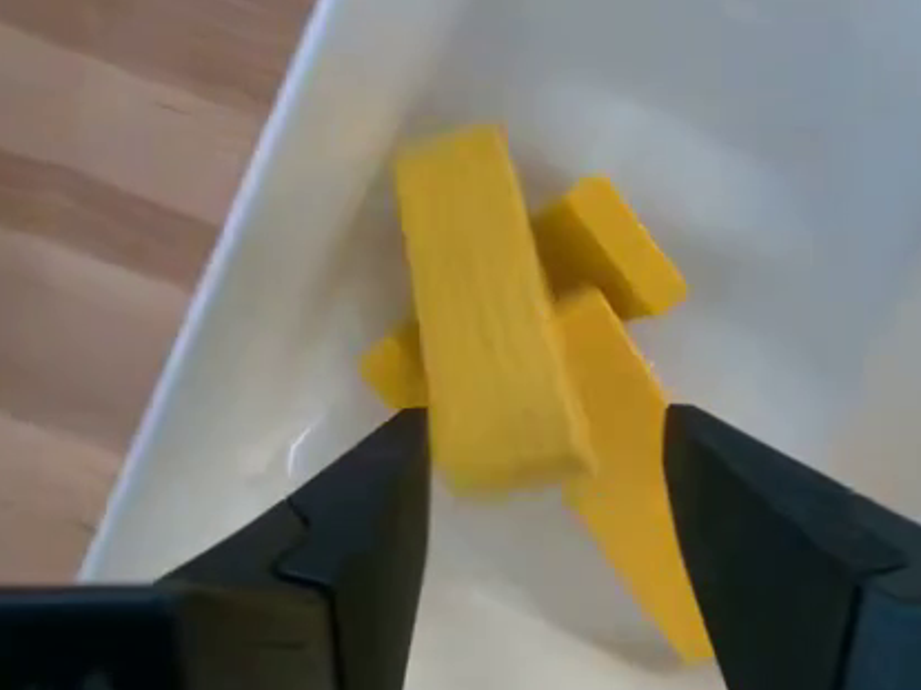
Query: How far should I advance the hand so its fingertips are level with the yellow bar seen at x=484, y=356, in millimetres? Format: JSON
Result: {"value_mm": 13}
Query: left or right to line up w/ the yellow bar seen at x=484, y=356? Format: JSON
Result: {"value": "left"}
